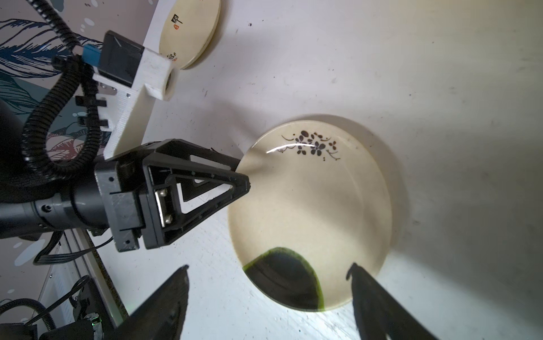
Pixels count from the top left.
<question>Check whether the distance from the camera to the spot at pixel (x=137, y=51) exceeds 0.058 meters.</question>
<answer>yes</answer>
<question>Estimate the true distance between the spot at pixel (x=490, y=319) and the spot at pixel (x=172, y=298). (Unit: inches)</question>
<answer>7.1 inches</answer>
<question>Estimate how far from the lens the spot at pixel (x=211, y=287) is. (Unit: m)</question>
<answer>0.224 meters</answer>
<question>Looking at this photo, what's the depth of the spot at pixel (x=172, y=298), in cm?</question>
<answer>7.9 centimeters</answer>
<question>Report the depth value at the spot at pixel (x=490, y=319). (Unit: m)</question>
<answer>0.115 meters</answer>
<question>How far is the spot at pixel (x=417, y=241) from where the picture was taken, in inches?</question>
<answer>5.4 inches</answer>
